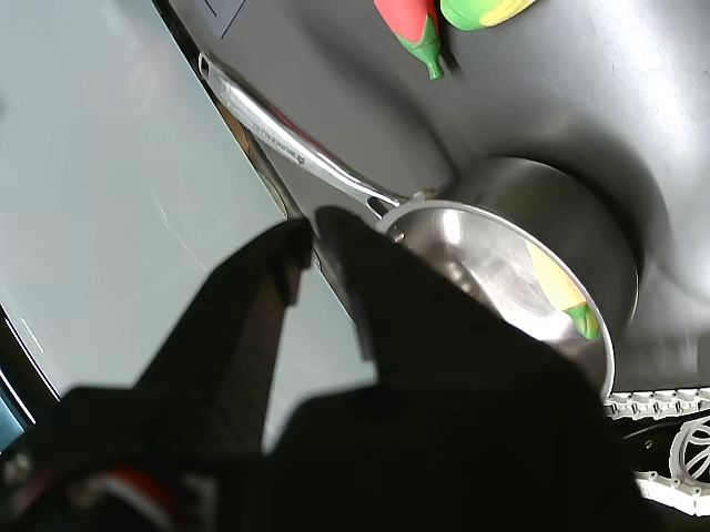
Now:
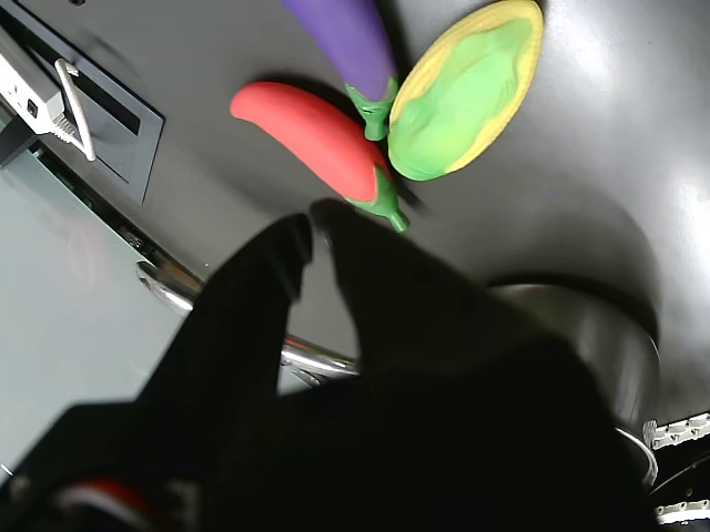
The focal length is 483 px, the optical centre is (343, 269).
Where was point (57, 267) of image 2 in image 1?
[120, 77]
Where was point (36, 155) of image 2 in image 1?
out of view
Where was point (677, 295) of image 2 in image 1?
[665, 218]
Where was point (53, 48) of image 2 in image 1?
out of view
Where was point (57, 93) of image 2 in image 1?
out of view
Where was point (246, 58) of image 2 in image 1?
out of view
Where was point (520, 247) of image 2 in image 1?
[531, 126]
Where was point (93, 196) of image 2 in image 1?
[176, 25]
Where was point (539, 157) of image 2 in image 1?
[560, 42]
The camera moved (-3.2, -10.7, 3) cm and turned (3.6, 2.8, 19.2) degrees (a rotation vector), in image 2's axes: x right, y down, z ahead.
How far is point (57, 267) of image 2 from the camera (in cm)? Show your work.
Same point in image 1: (120, 77)
Lens distortion: too large to triangulate
Estimated depth ≈ 50.5 cm
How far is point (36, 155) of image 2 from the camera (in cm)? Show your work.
Same point in image 1: out of view, so can't triangulate
Estimated depth ≈ 48.7 cm
